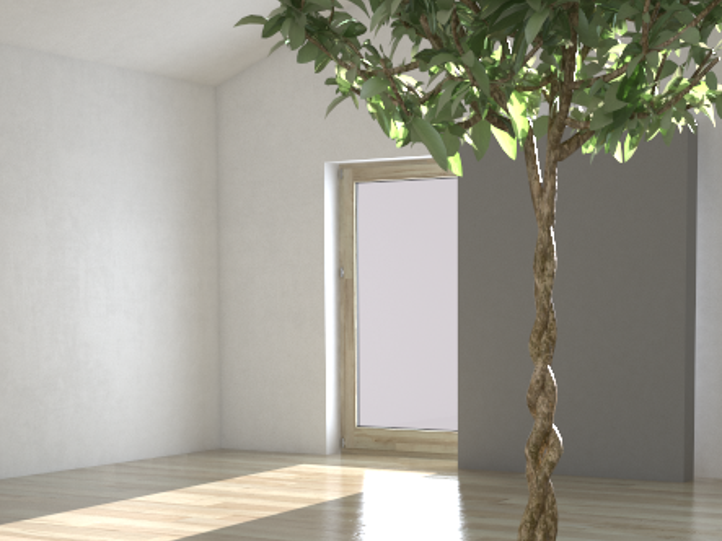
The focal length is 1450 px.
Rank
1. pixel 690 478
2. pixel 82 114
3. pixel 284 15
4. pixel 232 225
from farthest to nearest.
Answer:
pixel 232 225 → pixel 82 114 → pixel 690 478 → pixel 284 15

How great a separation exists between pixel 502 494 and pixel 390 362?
96.3 inches

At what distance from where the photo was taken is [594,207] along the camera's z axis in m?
9.23

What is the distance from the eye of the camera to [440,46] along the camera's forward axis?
205 cm

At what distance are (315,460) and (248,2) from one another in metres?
3.19

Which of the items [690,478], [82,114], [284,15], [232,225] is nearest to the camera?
[284,15]

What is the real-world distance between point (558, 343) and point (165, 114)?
344 cm

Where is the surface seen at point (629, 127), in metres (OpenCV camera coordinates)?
(0.36, -0.19, 1.96)

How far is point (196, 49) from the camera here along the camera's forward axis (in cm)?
1050

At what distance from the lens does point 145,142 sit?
416 inches

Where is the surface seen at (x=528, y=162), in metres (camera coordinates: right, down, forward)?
(0.25, -0.16, 2.13)

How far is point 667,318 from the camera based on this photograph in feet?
29.4

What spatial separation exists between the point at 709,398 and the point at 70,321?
427cm

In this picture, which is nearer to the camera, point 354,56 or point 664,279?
point 354,56

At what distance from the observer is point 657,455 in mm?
8954

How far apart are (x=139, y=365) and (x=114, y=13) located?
2484 millimetres

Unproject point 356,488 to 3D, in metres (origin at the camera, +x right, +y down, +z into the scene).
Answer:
(-0.03, 1.32, 8.71)

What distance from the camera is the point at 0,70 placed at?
9431 mm

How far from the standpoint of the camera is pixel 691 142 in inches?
353

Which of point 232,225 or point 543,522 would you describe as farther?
point 232,225

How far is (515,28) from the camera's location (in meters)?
1.89

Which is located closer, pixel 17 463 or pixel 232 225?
pixel 17 463

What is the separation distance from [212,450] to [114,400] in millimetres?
1123
